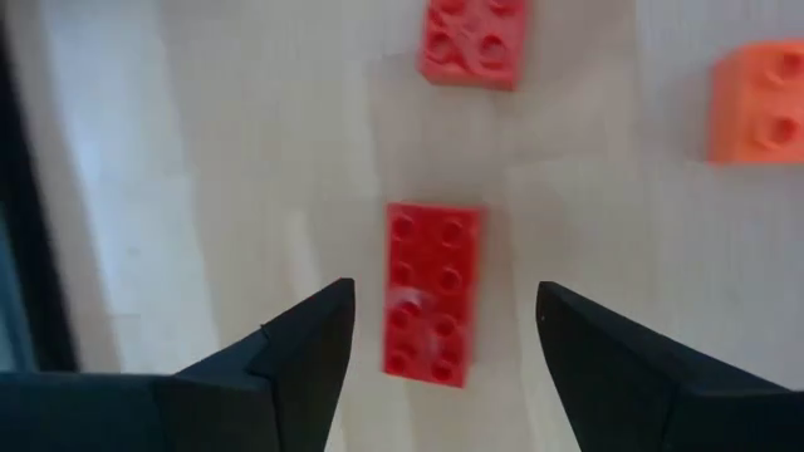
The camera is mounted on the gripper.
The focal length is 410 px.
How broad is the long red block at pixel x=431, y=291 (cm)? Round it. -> Approximately 3 centimeters.
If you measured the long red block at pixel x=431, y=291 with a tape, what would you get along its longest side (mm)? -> It's about 61 millimeters long.
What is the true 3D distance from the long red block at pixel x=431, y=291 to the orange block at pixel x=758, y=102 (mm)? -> Somewhere around 105 millimeters.
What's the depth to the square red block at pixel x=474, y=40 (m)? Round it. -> 0.13 meters or so.
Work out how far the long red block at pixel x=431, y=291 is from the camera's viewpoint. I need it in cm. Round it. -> Close to 14 centimeters.
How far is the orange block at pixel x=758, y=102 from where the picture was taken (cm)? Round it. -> It's about 11 centimeters away.
